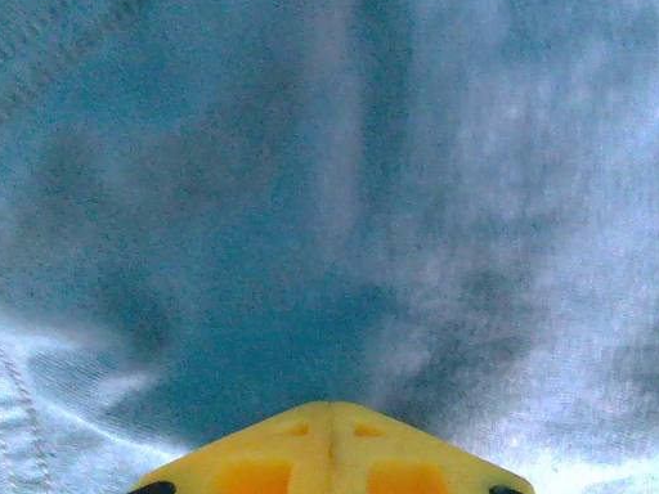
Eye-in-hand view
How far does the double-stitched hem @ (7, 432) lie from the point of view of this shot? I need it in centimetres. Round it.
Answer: Looks like 10 centimetres.
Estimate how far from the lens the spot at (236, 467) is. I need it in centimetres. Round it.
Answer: About 7 centimetres.
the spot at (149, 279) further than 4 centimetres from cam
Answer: Yes.
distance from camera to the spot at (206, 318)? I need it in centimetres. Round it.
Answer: Close to 9 centimetres.
